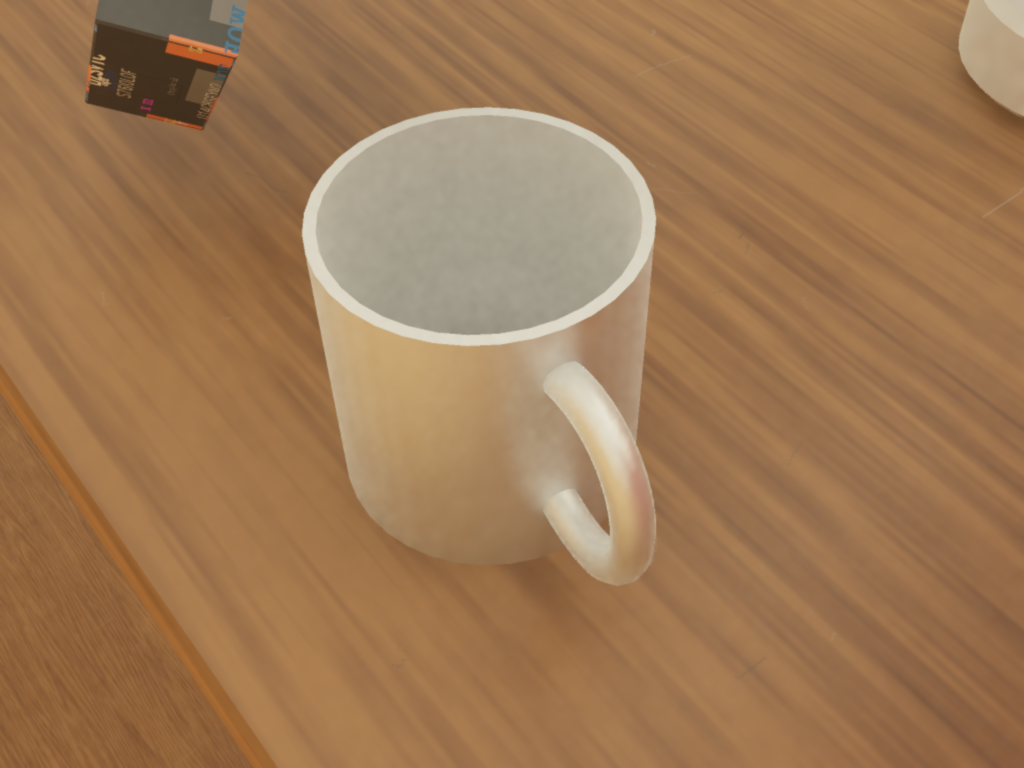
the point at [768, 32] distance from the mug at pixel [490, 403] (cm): 26.6
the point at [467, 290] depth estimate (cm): 36.1
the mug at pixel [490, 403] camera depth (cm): 27.9
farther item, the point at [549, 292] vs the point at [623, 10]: point at [623, 10]
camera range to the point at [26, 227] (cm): 41.7
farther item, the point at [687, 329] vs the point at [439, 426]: point at [687, 329]
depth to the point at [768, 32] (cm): 48.1
